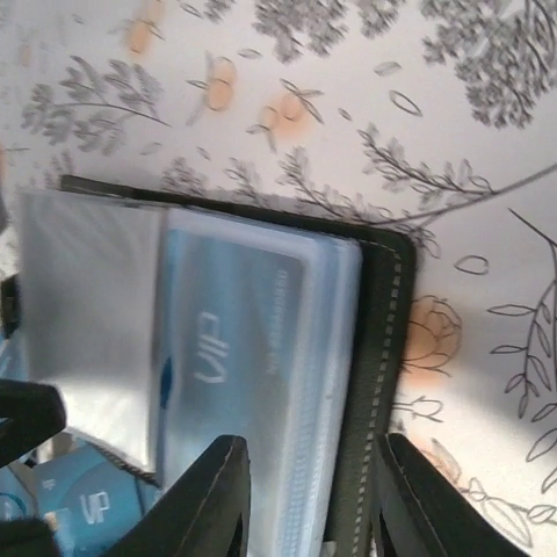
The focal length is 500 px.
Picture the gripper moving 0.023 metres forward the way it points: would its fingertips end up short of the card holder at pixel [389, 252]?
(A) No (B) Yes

B

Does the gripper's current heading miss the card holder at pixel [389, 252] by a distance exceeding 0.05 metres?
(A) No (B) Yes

A

